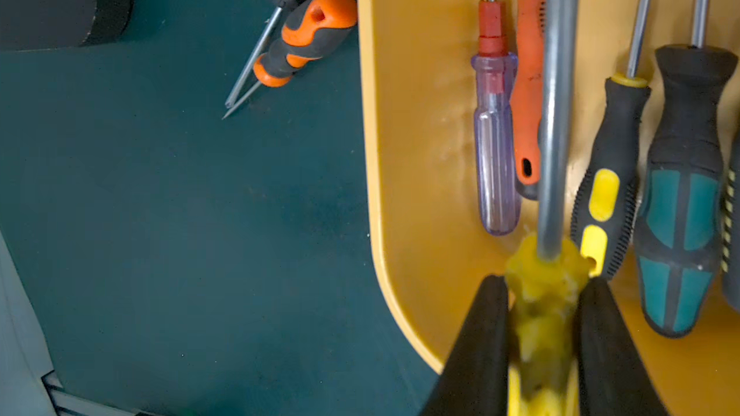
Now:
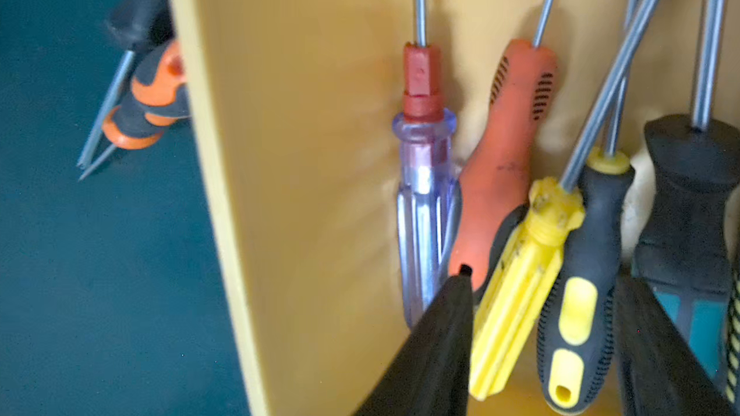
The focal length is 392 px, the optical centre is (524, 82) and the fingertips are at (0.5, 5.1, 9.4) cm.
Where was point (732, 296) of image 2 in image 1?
[724, 181]
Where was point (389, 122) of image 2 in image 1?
[468, 58]
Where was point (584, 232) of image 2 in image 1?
[610, 131]
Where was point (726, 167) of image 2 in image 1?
[713, 66]
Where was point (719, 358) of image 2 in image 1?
[713, 229]
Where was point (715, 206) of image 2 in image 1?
[706, 101]
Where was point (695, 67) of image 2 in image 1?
[693, 1]
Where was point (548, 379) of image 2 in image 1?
[580, 249]
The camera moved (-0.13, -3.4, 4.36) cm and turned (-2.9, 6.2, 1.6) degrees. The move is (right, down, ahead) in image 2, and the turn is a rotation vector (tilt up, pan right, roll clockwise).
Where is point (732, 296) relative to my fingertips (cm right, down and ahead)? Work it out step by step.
In image 1: (724, 181)
Lens distortion: small
Without the rotation = (724, 181) rotated by (2.9, -6.2, -1.6) degrees = (674, 151)
Parallax in y = 151 - 296 = -145 px
Pixels from centre = 151 - 82 = 69 px
Depth = (focal length * move down - pixels from centre * move ahead) / parallax = (392 * (-3.4) - 69 * 4.36) / (-145) = (-1332.8 - 300.84) / (-145) = -1633.64 / (-145) = 11.3 cm
Right of the camera: about 6.0 cm
Down from the camera: about 5.8 cm
Offset = (right, down, depth) - fingertips = (6.0, 5.8, 11.3) - (0.5, 5.1, 9.4) = (5.5, 0.7, 1.9) cm
Between the fingers? no
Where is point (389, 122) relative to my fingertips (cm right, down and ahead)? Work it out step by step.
In image 1: (468, 58)
Lens distortion: small
Without the rotation = (468, 58) rotated by (2.9, -6.2, -1.6) degrees = (423, 39)
Parallax in y = 39 - 122 = -83 px
Pixels from centre = 39 - 82 = -43 px
Depth = (focal length * move down - pixels from centre * move ahead) / parallax = (392 * (-3.4) - (-43) * 4.36) / (-83) = (-1332.8 - (-187.48)) / (-83) = -1145.32 / (-83) = 13.8 cm
Right of the camera = (x - centre x) * depth / focal length = (389 - 524) * 13.8 / 392 = -4.8 cm
Down from the camera = (y - centre y) * depth / focal length = (122 - 82) * 13.8 / 392 = 1.4 cm
Offset = (right, down, depth) - fingertips = (-4.8, 1.4, 13.8) - (0.5, 5.1, 9.4) = (-5.3, -3.7, 4.4) cm
Between the fingers? no
